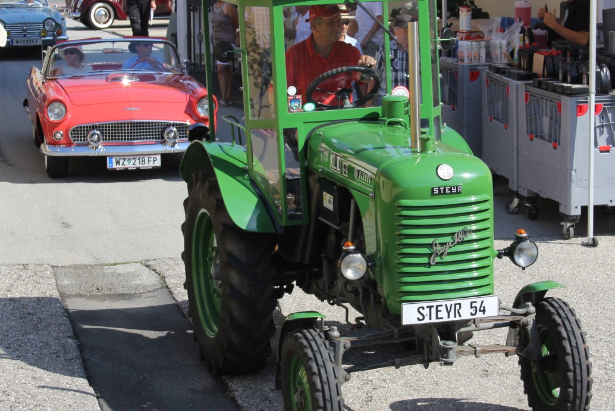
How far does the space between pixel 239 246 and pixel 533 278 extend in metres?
2.86

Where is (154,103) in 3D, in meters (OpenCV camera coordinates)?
(-1.58, -1.05, 11.54)

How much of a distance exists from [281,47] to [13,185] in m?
6.52

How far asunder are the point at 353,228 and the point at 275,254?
88 cm

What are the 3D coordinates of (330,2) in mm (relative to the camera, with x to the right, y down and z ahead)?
(121, -1045, 5713)

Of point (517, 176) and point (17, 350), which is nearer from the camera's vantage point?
point (17, 350)

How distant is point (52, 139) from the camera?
1134 cm

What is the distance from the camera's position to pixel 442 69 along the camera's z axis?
454 inches

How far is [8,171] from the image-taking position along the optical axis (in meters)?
12.2

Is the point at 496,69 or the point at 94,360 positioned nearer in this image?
the point at 94,360

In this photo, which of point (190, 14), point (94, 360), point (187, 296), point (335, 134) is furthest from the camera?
point (190, 14)

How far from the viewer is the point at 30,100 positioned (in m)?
12.9

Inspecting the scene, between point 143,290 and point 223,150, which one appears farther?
point 143,290

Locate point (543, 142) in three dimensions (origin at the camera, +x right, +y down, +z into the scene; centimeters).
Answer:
(204, -55, 949)

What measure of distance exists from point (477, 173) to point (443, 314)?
2.17ft

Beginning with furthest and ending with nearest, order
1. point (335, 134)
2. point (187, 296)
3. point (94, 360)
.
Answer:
point (187, 296) > point (94, 360) > point (335, 134)

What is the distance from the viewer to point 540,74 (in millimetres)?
9966

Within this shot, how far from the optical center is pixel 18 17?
22107 mm

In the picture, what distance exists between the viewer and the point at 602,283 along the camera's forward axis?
794 centimetres

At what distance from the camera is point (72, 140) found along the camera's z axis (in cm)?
1136

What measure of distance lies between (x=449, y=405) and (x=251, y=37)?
87.7 inches

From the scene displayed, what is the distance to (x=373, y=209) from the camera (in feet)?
16.9

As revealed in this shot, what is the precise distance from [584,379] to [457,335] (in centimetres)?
63
